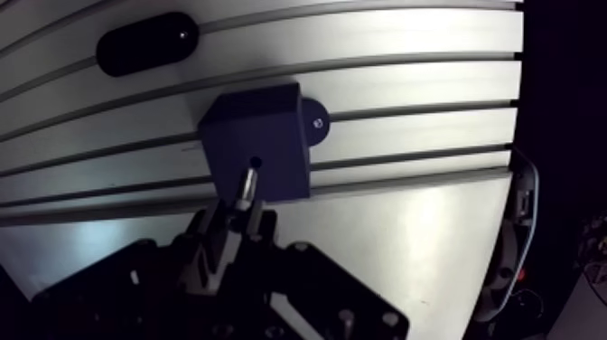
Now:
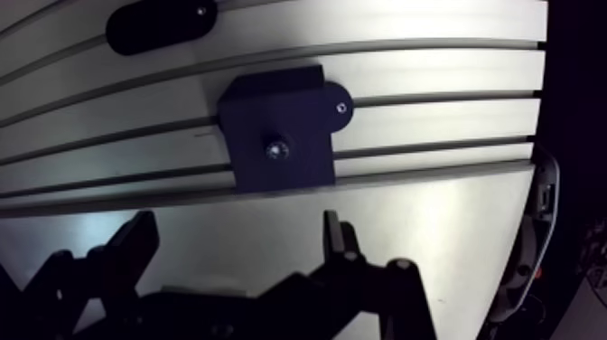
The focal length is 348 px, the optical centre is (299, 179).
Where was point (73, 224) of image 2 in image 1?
[72, 232]
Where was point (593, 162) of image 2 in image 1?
[588, 159]
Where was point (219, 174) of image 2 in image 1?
[206, 184]
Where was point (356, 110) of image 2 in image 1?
[332, 124]
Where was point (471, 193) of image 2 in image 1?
[448, 201]
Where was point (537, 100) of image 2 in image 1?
[514, 109]
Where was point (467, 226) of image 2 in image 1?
[446, 231]
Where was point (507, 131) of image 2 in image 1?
[483, 140]
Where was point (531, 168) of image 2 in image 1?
[509, 175]
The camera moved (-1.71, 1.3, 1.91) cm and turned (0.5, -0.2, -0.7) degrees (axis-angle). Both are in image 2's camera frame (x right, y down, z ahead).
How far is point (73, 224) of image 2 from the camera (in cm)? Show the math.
Same point in image 1: (72, 232)
Lens distortion: too large to triangulate
Depth by eye ≈ 36.5 cm
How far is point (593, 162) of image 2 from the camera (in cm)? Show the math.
Same point in image 1: (588, 159)
Lens distortion: too large to triangulate
Depth by eye ≈ 127.5 cm
